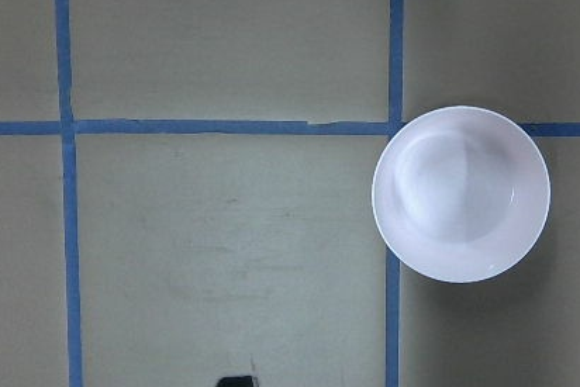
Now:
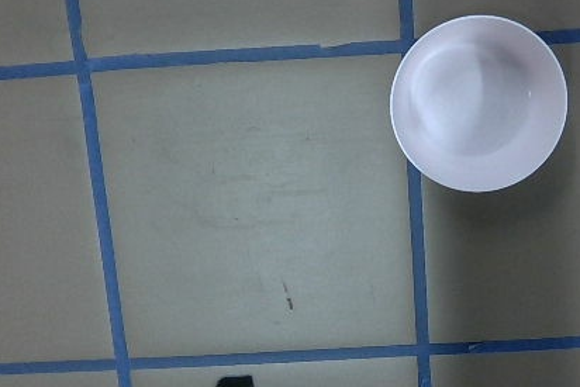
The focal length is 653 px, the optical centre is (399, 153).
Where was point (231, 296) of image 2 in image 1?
[197, 370]
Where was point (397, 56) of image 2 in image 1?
[384, 139]
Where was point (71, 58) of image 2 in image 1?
[57, 118]
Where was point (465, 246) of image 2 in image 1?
[440, 335]
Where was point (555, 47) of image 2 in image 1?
[542, 140]
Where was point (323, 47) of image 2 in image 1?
[310, 124]
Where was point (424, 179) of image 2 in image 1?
[402, 264]
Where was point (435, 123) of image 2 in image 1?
[417, 207]
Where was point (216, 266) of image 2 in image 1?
[183, 339]
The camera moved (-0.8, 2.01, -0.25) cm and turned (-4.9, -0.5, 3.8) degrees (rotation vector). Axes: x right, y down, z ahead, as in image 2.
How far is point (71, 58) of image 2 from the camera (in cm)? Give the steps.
Match in image 1: (57, 118)
Lens distortion: small
Without the rotation = (57, 118) rotated by (4.9, 0.5, -3.8) degrees = (59, 85)
Parallax in y = 85 − 58 = 27 px
Pixels from centre = 85 − 153 = -68 px
Depth = (focal length × move down − pixels from centre × move ahead) / parallax = (653 × 2.01 − (-68) × (-0.25)) / 27 = (1312.53 − 17) / 27 = 1295.53 / 27 = 48.0 cm
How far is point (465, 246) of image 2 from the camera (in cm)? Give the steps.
Match in image 1: (440, 335)
Lens distortion: small
Without the rotation = (440, 335) rotated by (4.9, 0.5, -3.8) degrees = (455, 273)
Parallax in y = 273 − 246 = 27 px
Pixels from centre = 273 − 153 = 120 px
Depth = (focal length × move down − pixels from centre × move ahead) / parallax = (653 × 2.01 − 120 × (-0.25)) / 27 = (1312.53 − (-30)) / 27 = 1342.53 / 27 = 49.7 cm
